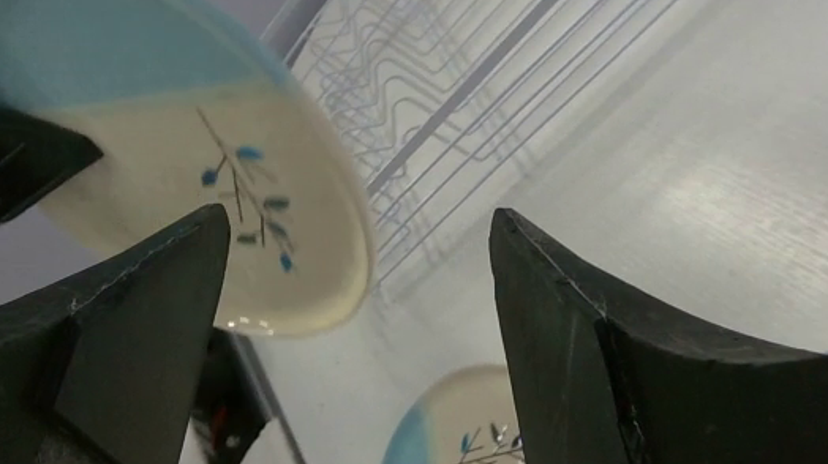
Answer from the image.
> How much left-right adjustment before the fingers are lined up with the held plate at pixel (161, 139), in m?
Left by 0.084 metres
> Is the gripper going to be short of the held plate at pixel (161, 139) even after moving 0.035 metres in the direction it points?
Yes
